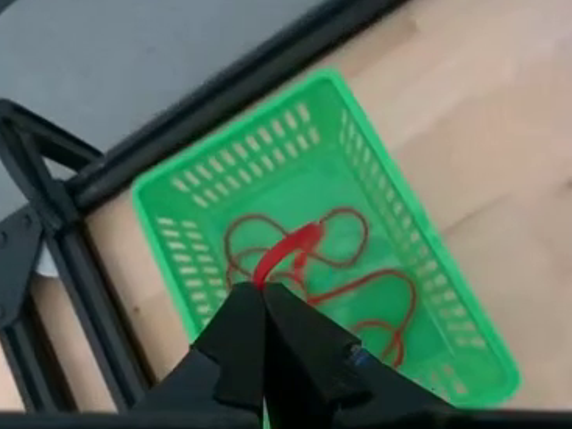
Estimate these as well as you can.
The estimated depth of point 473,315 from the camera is 20.0cm.
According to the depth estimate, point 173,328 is 27.5cm from the camera.
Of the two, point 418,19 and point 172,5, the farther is point 172,5.
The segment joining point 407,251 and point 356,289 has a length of 3.4cm.
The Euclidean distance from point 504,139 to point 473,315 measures 10.4cm.
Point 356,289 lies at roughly 26.2cm from the camera.
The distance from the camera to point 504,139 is 26.4cm.
